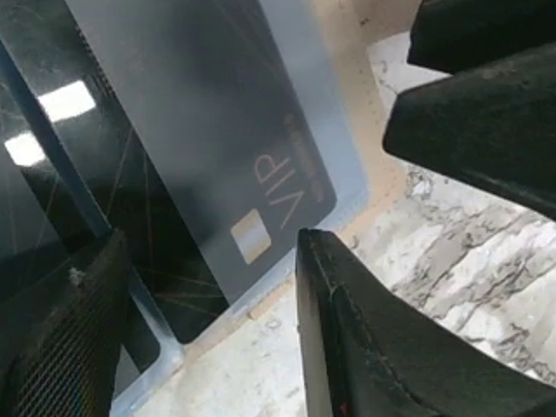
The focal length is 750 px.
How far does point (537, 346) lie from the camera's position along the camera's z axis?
27.8cm

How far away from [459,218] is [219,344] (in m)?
0.090

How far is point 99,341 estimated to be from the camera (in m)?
0.116

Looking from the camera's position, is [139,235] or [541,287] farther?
[541,287]

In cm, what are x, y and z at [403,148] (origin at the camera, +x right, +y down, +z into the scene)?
(2.2, -1.1, 13.2)

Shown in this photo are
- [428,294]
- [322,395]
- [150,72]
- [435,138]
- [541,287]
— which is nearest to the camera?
[322,395]

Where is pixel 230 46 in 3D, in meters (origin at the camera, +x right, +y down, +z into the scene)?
(-0.010, -0.035, 0.159)

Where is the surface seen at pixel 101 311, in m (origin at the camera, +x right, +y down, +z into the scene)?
(-0.028, 0.016, 0.118)

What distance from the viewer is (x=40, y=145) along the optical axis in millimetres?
136

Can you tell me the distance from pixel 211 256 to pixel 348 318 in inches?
2.95

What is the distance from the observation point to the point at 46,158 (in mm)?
137

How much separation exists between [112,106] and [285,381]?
0.095 m

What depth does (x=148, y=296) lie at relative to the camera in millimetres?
158

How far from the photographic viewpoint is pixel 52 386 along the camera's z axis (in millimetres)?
88

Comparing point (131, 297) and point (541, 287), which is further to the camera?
point (541, 287)

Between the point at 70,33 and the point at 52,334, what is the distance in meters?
0.065

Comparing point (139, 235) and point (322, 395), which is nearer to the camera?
point (322, 395)

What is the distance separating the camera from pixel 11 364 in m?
0.081

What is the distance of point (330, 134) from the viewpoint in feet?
0.608

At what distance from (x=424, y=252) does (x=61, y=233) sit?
120mm

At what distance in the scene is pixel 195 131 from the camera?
0.519ft

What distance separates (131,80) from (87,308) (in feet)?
0.178

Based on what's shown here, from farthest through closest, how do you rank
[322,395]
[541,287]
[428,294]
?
[541,287] > [428,294] > [322,395]
